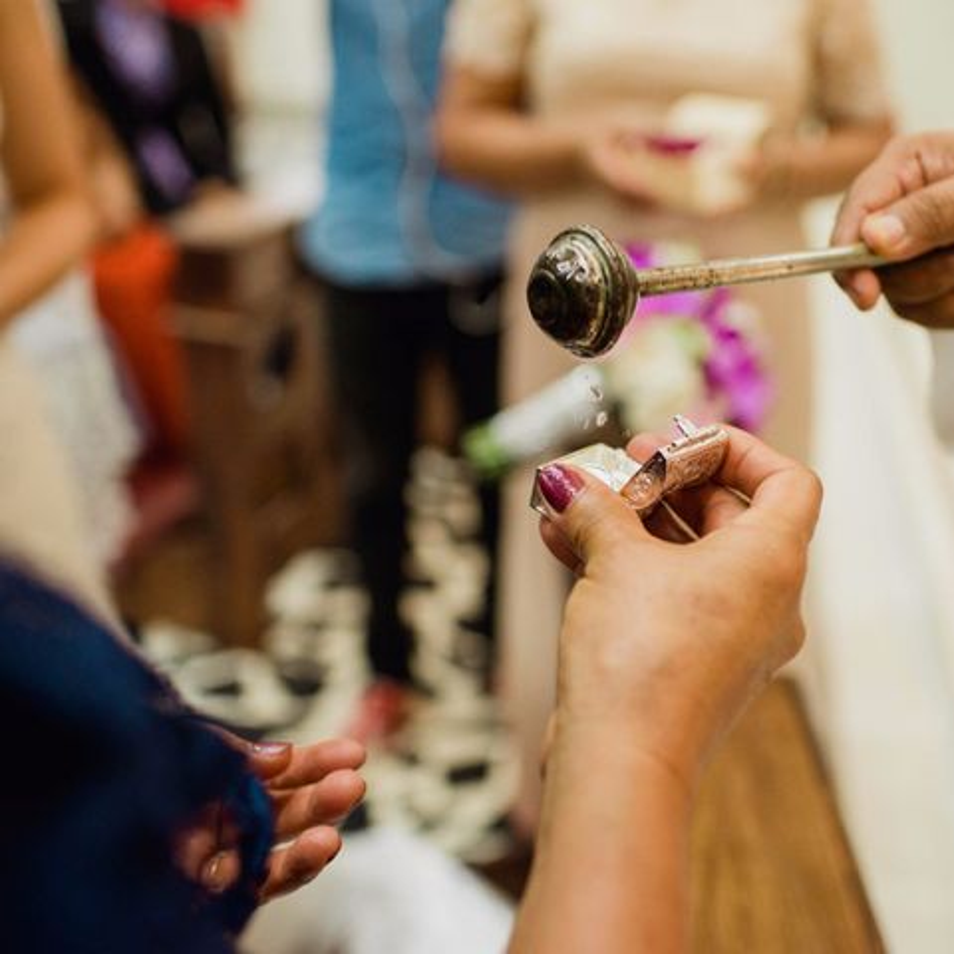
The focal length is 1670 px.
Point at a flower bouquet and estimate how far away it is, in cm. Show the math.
Location: (642, 378)
Edges: (468, 458), (758, 322)
Size in pixels = √((758 - 468)² + (458 - 322)²) = 320 px
Physical size ≈ 29.8 cm
Depth = focal length × physical size / size in pixels = 1670 × 29.8 / 320 = 155.5 cm
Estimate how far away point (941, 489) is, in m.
2.69
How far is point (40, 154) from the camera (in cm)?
172.2
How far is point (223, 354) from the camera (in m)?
2.45
